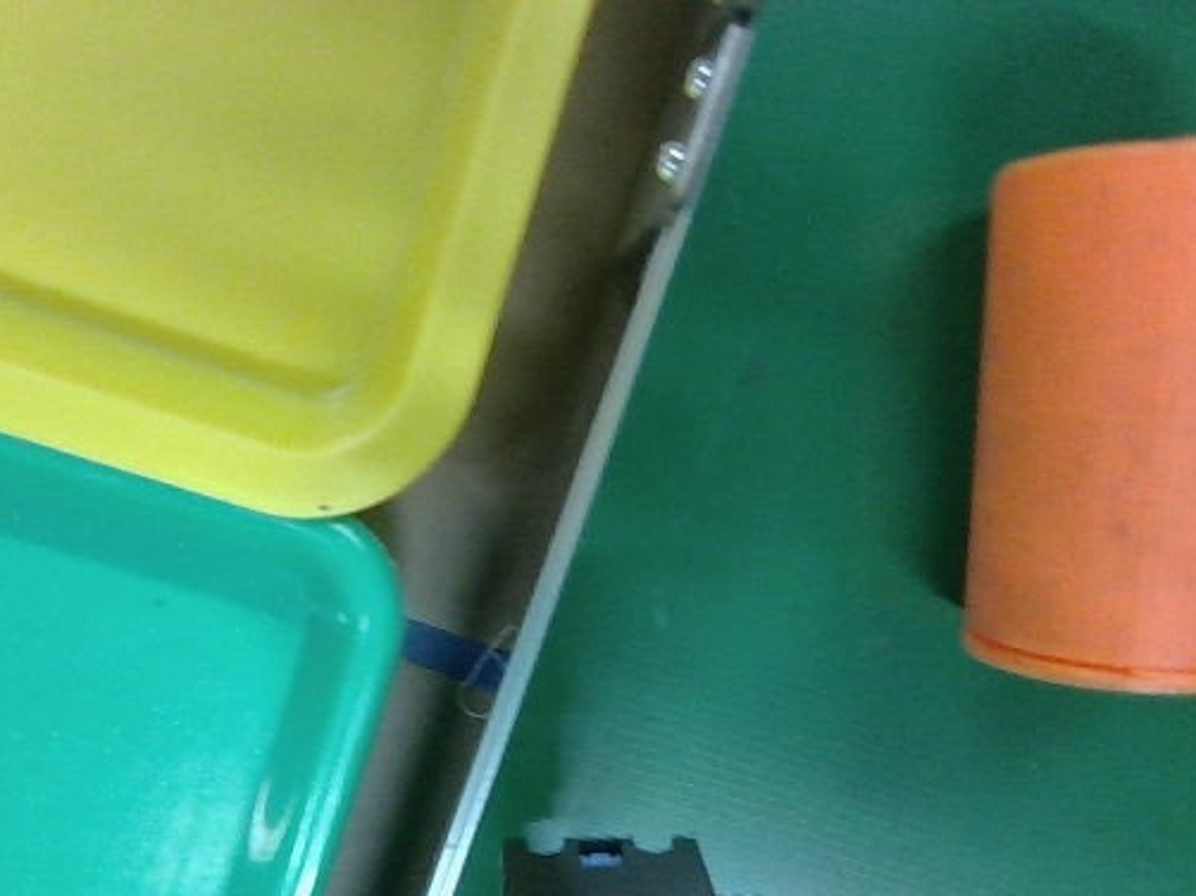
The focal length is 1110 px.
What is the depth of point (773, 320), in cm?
19.4
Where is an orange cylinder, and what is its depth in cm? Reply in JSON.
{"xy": [1128, 475], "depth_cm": 17.0}
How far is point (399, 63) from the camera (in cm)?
24.4
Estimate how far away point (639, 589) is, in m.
0.200
